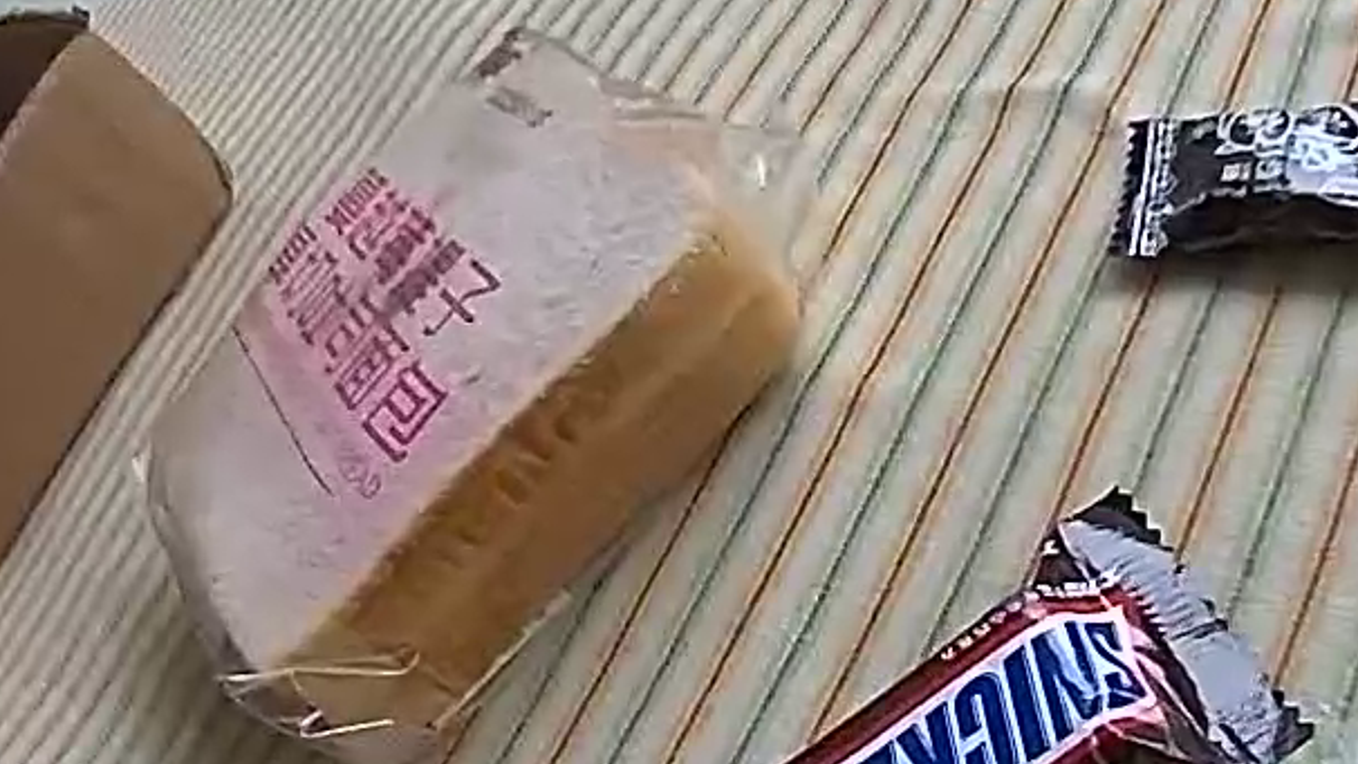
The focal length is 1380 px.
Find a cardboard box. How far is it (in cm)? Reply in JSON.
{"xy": [14, 200], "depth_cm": 28.2}
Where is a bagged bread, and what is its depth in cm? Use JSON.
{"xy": [512, 330], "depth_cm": 18.8}
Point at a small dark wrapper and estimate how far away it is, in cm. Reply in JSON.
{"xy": [1271, 169], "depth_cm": 18.5}
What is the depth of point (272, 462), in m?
0.214
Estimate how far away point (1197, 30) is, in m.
0.216
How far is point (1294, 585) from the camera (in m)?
0.166
